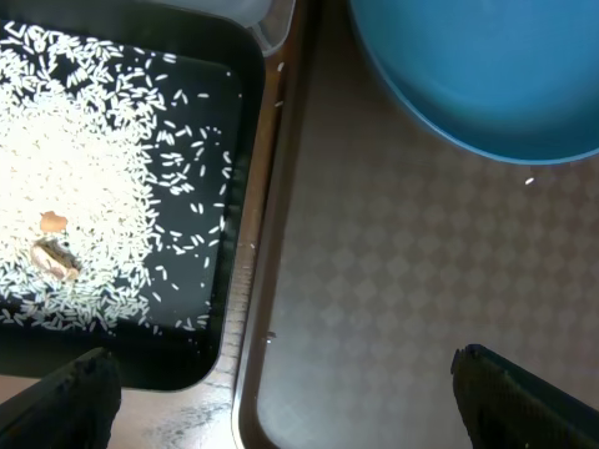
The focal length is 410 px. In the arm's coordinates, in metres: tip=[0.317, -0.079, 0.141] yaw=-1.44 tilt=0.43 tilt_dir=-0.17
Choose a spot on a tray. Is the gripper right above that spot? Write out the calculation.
Tray: at (165, 353)
Where the gripper would land: (248, 270)
Gap right in the picture ≈ -0.049 m
Gap up in the picture ≈ -0.048 m
Picture right, in the arm's axes = (cos(yaw), sin(yaw)) = (cos(-1.44), sin(-1.44)) = (0.130, -0.991)
Picture up, in the arm's axes = (-sin(yaw), cos(yaw)) = (0.991, 0.130)
Move = gap right × picture right + gap up × picture up = -0.049 × (0.130, -0.991) + (-0.048) × (0.991, 0.130) = (-0.054, 0.042) m
New position = tip + move = (0.317, -0.079) + (-0.054, 0.042) = (0.263, -0.037) m
Length of the move = √((-0.054)² + 0.042²) = 0.068 m
Lined up (within 0.02 m)? 0.068 ≥ 0.02, so no
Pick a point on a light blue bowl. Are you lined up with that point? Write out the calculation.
Light blue bowl: at (534, 79)
Where the gripper would land: (248, 270)
Gap right in the picture ≈ 0.178 m
Gap up in the picture ≈ 0.119 m
Picture right, in the arm's axes = (cos(yaw), sin(yaw)) = (cos(-1.44), sin(-1.44)) = (0.130, -0.991)
Picture up, in the arm's axes = (-sin(yaw), cos(yaw)) = (0.991, 0.130)
Move = gap right × picture right + gap up × picture up = 0.178 × (0.130, -0.991) + 0.119 × (0.991, 0.130) = (0.141, -0.161) m
New position = tip + move = (0.317, -0.079) + (0.141, -0.161) = (0.458, -0.240) m
Length of the move = √(0.141² + (-0.161)²) = 0.214 m
Lined up (within 0.02 m)? 0.214 ≥ 0.02, so no
